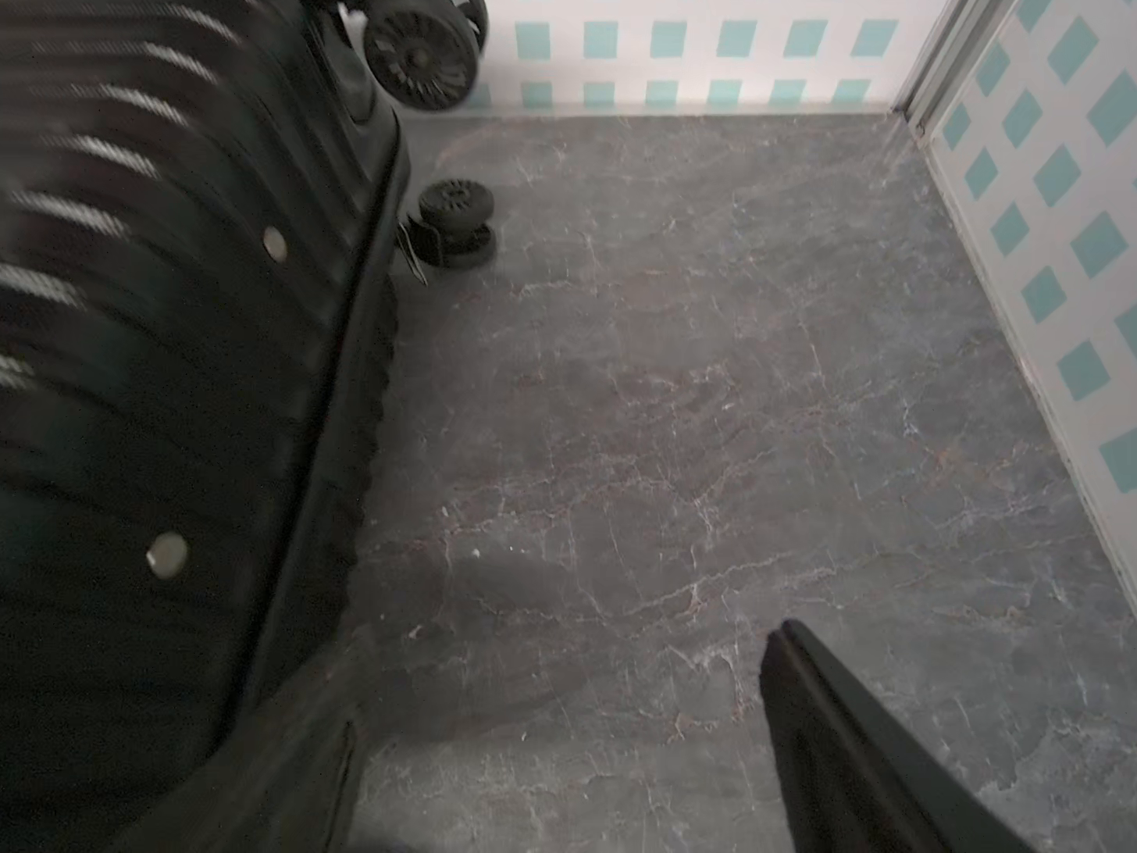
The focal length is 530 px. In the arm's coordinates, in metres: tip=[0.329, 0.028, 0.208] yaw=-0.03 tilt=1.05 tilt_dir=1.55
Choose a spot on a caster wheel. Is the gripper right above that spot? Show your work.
Caster wheel: pixel (417, 34)
Spot straight below the gripper: (579, 721)
Gap right in the image ≈ -0.074 m
Gap up in the image ≈ 0.241 m
Image right, in the arm's axes = (cos(yaw), sin(yaw)) = (cos(-0.03), sin(-0.03)) = (1.000, -0.030)
Image up, in the arm's axes = (-sin(yaw), cos(yaw)) = (0.030, 1.000)
Move = gap right × image right + gap up × image up = -0.074 × (1.000, -0.030) + 0.241 × (0.030, 1.000) = (-0.067, 0.243) m
Goal = tip + move = (0.329, 0.028) + (-0.067, 0.243) = (0.262, 0.271) m
Length of the move = √((-0.067)² + 0.243²) = 0.252 m
Lined up (within 0.02 m)? 0.252 ≥ 0.02, so no
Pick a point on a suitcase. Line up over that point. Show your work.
Suitcase: pixel (120, 174)
Spot straight below the gripper: (579, 721)
Gap right in the image ≈ -0.132 m
Gap up in the image ≈ 0.116 m
Image right, in the arm's axes = (cos(yaw), sin(yaw)) = (cos(-0.03), sin(-0.03)) = (1.000, -0.030)
Image up, in the arm's axes = (-sin(yaw), cos(yaw)) = (0.030, 1.000)
Move = gap right × image right + gap up × image up = -0.132 × (1.000, -0.030) + 0.116 × (0.030, 1.000) = (-0.129, 0.120) m
Goal = tip + move = (0.329, 0.028) + (-0.129, 0.120) = (0.200, 0.148) m
Length of the move = √((-0.129)² + 0.120²) = 0.176 m
Already lined up (within 0.02 m)? 0.176 ≥ 0.02, so no
